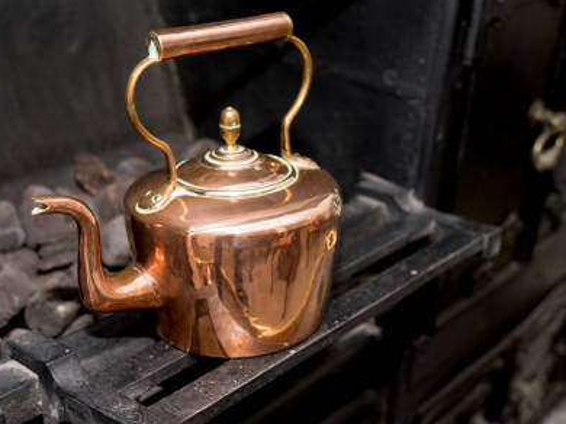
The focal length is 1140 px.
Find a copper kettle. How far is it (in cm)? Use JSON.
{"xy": [219, 225], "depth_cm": 94.0}
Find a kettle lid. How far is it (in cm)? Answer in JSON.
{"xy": [234, 167], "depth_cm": 98.5}
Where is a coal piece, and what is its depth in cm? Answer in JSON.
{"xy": [9, 294], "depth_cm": 116.6}
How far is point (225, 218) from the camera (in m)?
0.944
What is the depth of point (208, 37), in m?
0.946
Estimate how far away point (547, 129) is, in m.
1.552
